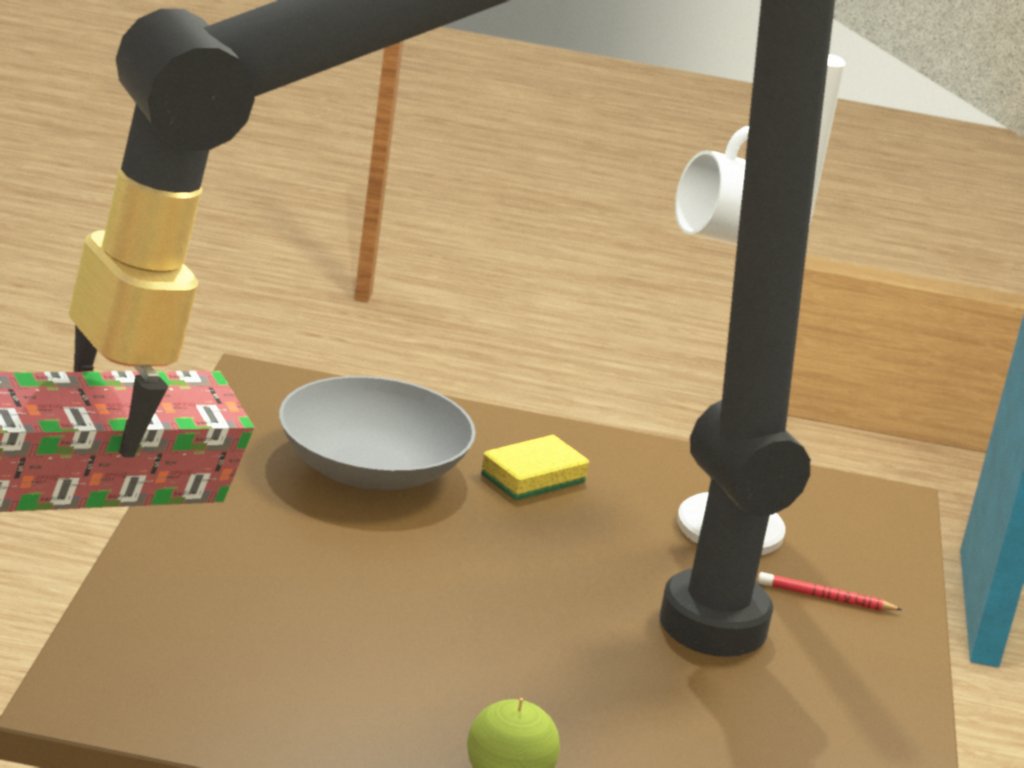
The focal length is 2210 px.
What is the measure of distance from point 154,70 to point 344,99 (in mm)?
4357

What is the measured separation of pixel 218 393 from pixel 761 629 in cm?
53.8

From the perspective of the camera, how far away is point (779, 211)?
5.533 feet

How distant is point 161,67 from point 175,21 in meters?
0.056

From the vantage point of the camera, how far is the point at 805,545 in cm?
205.2

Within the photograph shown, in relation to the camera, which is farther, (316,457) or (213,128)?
(316,457)

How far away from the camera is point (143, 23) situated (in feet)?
4.776

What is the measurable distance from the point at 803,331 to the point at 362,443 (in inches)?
93.19

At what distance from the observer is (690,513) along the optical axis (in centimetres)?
204.6

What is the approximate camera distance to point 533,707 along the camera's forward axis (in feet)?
5.405

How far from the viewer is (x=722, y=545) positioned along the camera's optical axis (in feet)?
6.017

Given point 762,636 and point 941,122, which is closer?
point 762,636

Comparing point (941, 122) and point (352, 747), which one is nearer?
point (352, 747)

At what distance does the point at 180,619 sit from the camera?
179.7 cm

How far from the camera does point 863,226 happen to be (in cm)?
543.8

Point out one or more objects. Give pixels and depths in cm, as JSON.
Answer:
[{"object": "sponge", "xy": [534, 467], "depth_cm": 206.0}, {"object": "pen", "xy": [825, 592], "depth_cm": 196.5}]

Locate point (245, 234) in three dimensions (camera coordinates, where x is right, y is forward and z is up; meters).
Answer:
(-0.587, 4.862, 0.329)

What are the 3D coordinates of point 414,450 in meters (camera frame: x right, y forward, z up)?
(-0.093, 2.098, -0.063)
